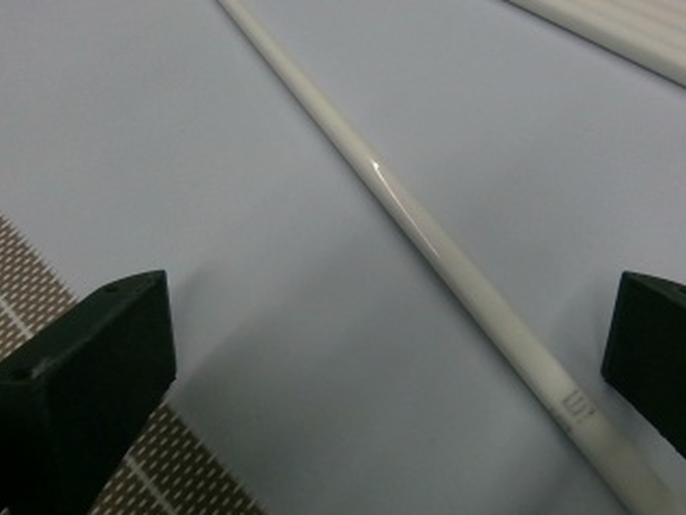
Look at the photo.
distance camera the chopstick near <451, 258>
In centimeters, please. Number only.

11.2

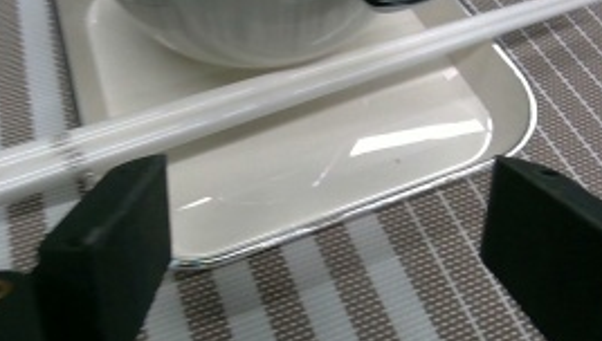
distance camera the spot at <454, 200>
In centimeters, please. Number only.

17.1

